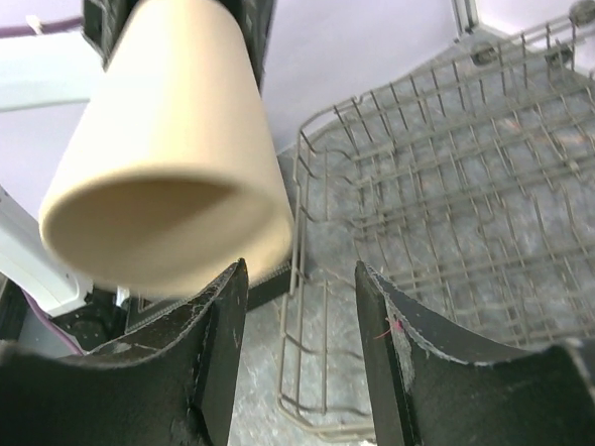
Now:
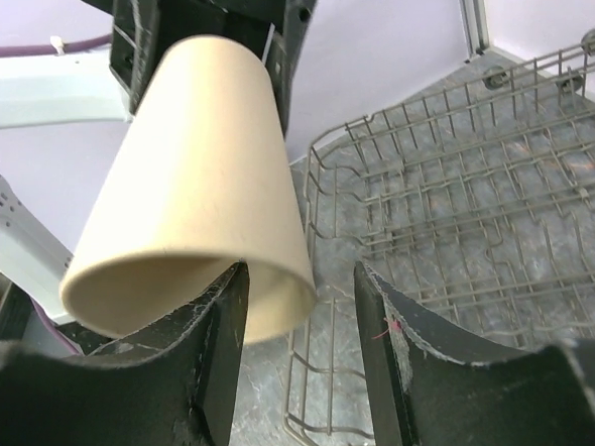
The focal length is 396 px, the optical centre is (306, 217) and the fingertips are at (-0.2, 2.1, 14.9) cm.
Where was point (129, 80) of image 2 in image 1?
[100, 40]
